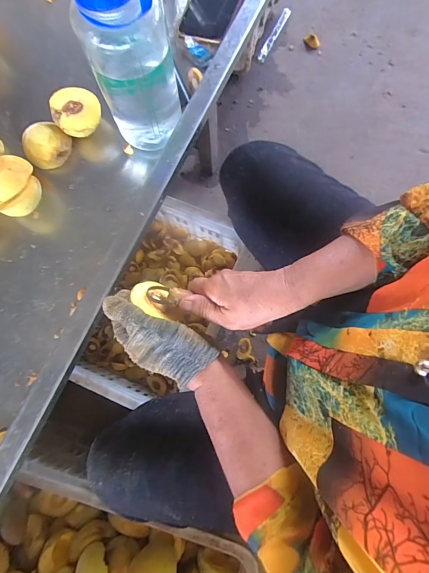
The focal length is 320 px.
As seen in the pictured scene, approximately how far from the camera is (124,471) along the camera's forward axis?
1.300 feet

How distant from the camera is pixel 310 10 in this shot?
960 millimetres

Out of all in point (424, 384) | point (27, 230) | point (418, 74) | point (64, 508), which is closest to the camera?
point (424, 384)

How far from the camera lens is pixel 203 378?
1.011ft

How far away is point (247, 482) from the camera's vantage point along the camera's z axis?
282 mm

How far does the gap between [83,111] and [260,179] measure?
0.260 m

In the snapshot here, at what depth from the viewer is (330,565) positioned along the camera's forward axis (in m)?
0.234

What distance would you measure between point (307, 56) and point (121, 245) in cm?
92.0

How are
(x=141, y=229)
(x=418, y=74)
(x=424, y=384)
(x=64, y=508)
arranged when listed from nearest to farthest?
(x=424, y=384)
(x=141, y=229)
(x=64, y=508)
(x=418, y=74)

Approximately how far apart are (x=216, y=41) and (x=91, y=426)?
78.9 cm

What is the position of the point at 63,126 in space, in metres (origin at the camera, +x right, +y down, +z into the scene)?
(-0.203, -0.216, 0.434)

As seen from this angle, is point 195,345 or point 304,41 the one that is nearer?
point 195,345

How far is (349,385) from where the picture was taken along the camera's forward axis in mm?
250

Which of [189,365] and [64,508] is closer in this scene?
[189,365]

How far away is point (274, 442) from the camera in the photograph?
1.015 ft

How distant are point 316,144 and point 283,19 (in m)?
0.401

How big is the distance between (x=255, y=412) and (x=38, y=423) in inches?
9.34

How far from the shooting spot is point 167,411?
0.442 metres

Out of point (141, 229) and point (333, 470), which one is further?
point (141, 229)

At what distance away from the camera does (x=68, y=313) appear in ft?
1.389

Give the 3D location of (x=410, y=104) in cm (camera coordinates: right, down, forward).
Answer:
(54.7, -50.8, 90.2)

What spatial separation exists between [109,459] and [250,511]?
209mm

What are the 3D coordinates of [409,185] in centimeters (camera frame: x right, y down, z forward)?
(50.5, -26.1, 83.7)
